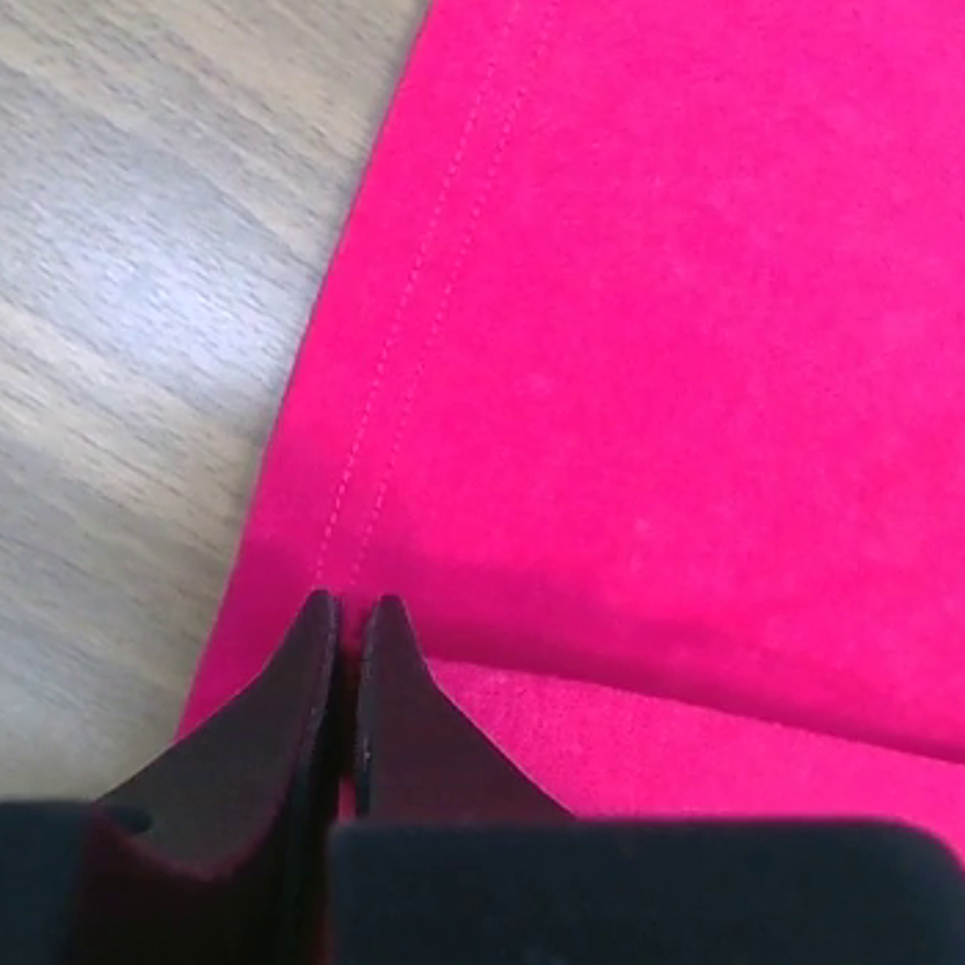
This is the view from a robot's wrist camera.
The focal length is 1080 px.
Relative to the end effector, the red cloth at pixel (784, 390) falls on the right.
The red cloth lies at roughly 19 cm from the camera.
